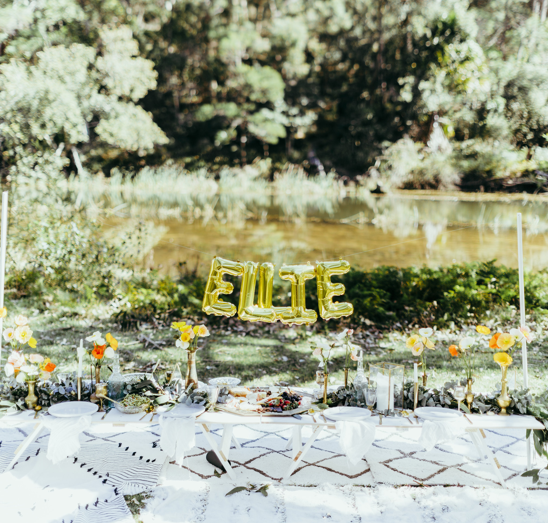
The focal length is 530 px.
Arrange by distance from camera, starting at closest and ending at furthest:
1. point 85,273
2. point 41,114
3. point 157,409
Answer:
point 157,409 → point 85,273 → point 41,114

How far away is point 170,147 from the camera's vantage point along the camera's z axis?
9.09 metres

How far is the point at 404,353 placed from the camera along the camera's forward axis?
5757 millimetres

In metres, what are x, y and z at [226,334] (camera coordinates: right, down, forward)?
(-0.55, 0.86, 6.20)

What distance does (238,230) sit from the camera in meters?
8.03

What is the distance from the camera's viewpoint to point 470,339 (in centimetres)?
309

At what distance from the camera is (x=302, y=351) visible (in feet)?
19.1

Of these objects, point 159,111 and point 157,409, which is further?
point 159,111

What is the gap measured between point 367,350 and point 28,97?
20.6 ft

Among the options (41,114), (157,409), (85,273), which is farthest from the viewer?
(41,114)

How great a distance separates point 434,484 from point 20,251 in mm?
5981

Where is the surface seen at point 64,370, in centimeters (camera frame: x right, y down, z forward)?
(-201, 105, 509)

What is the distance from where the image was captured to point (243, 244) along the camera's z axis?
792 centimetres

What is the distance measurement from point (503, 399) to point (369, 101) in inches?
266

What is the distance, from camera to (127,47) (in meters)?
8.82

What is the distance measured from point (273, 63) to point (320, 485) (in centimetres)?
780

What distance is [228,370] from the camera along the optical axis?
5.24 m

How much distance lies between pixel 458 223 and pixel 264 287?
4873 millimetres

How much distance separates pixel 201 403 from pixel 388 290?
3917 millimetres

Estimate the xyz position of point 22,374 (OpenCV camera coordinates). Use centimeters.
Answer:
(-145, 65, 305)

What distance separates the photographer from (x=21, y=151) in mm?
8119

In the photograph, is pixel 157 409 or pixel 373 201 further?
pixel 373 201

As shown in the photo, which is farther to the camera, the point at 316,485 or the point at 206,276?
the point at 206,276
